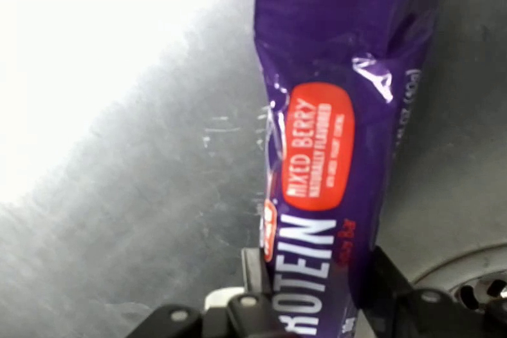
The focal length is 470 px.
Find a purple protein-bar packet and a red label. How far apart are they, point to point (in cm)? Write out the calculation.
Purple protein-bar packet: at (341, 47), depth ≈ 11.4 cm
Red label: at (318, 147), depth ≈ 12.6 cm
Offset across the image ≈ 2.3 cm
Depth offset = 12.6 - 11.4 = 1.2 cm
Straight-line distance = √(offset across the image² + depth offset²) = √(2.3² + 1.2²) = 2.6 cm
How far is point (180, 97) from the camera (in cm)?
17.0
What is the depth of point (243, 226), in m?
0.189
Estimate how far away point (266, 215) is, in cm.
14.3
